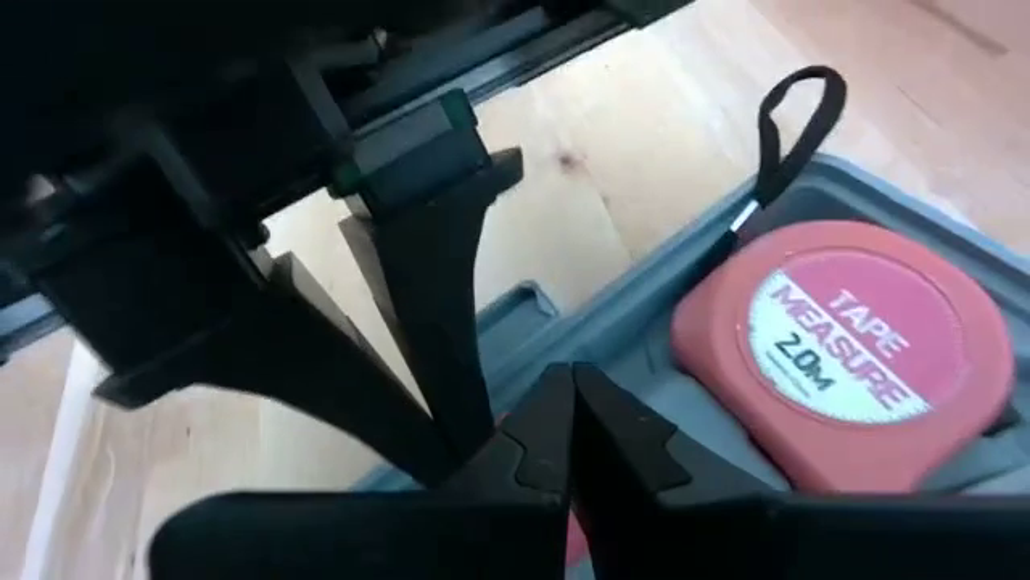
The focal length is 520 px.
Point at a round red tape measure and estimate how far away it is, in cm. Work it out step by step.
Location: (842, 335)
Edge pixels: (755, 438), (944, 260)
Size in the image = √((944 − 755)² + (438 − 260)²) = 260 px
Actual size ≈ 6.2 cm
Distance = focal length × actual size ÷ size in the image = 520 × 6.2 ÷ 260 = 12.4 cm
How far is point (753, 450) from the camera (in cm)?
12.1
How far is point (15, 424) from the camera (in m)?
0.20
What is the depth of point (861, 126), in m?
0.16
